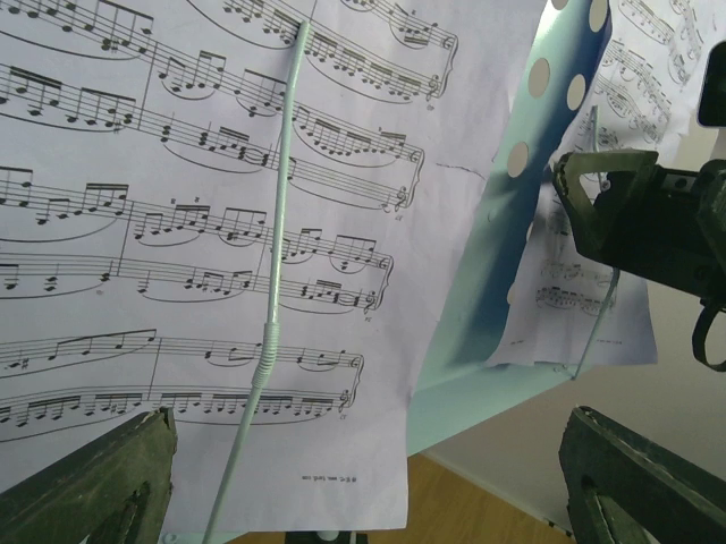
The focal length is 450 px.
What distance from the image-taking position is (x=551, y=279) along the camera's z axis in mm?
288

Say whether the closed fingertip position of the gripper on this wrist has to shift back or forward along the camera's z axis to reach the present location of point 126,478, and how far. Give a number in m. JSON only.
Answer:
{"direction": "back", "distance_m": 0.018}

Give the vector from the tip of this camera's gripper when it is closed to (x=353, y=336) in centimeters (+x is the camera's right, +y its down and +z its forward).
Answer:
(-0.4, -0.9, 9.7)

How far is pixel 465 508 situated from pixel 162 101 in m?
0.811

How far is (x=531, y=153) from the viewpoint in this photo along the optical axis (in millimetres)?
257

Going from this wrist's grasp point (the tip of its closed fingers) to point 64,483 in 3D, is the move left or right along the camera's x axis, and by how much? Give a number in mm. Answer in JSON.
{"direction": "left", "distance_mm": 44}

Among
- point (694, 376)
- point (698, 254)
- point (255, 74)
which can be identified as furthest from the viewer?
point (694, 376)

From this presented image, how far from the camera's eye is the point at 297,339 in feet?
0.598

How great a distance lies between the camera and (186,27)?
126 millimetres

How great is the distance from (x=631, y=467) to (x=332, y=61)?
0.149 meters

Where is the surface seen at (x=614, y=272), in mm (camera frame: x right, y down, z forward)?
(173, -3, 303)

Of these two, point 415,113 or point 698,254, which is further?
point 698,254

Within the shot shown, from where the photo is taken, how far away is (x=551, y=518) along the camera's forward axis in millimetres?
783

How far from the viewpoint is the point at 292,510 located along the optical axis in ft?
0.595

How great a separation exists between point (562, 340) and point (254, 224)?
0.245 metres

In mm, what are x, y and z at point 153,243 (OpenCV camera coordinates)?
(-67, -11, 142)

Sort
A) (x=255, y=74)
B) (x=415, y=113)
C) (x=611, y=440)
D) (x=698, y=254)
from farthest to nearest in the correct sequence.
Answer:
1. (x=698, y=254)
2. (x=415, y=113)
3. (x=255, y=74)
4. (x=611, y=440)

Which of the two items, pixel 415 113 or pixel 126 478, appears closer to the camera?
pixel 126 478

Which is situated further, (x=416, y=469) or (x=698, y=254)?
(x=416, y=469)

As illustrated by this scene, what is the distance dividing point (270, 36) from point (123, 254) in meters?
0.084

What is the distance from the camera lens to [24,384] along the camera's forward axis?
131mm

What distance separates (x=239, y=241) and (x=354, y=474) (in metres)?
0.113

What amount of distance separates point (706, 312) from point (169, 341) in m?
0.255

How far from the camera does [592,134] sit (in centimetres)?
27.8

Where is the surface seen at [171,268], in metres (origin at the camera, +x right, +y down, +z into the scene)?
(-0.063, -0.003, 0.149)

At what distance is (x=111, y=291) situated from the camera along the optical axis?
13.9cm

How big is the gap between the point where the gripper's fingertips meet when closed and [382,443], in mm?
117
